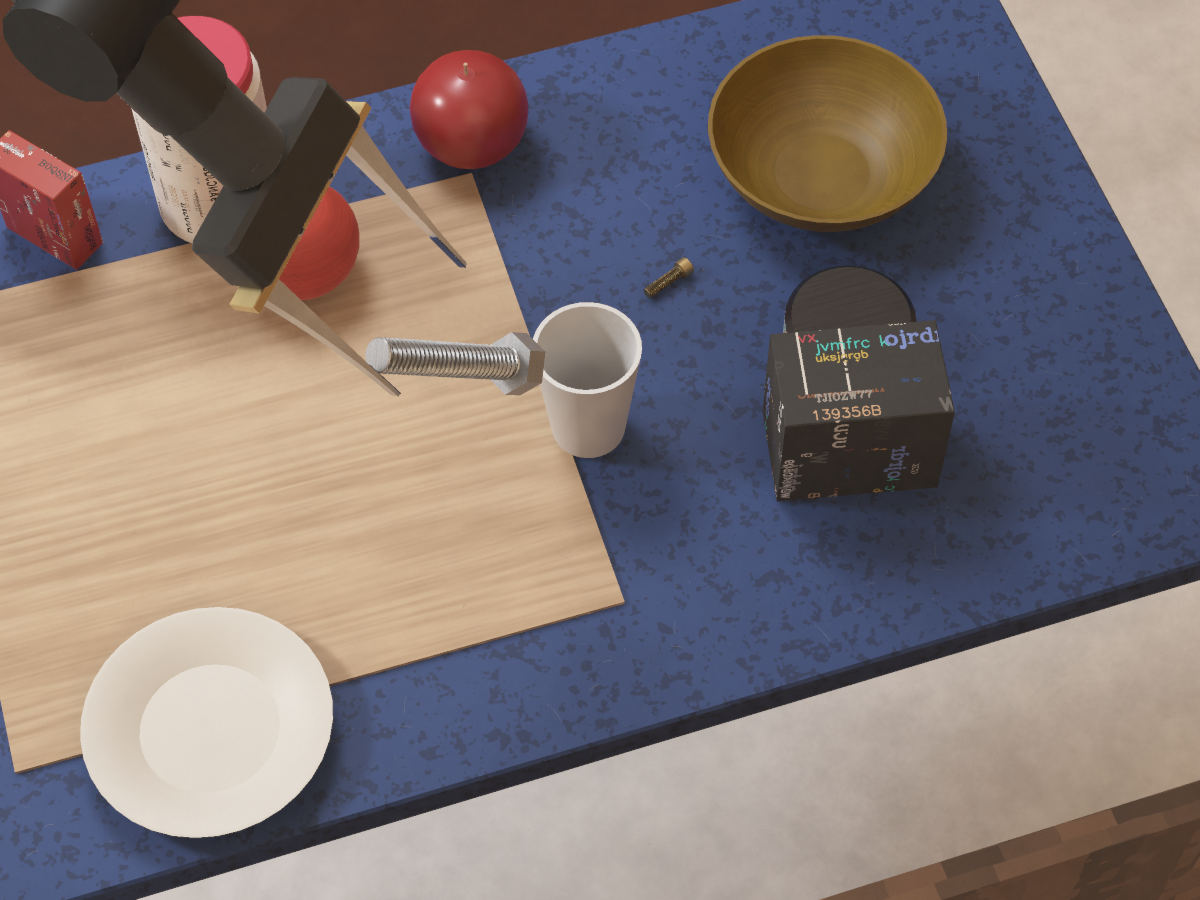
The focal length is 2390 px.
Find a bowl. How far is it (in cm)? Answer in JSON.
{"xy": [827, 132], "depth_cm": 165.8}
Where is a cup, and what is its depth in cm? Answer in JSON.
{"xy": [588, 363], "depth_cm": 151.8}
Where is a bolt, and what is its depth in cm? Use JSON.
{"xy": [463, 360], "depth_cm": 132.2}
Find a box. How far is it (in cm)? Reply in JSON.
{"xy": [46, 201], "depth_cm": 154.9}
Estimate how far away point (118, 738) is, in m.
1.415
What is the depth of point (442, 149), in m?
1.604
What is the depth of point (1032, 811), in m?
2.393
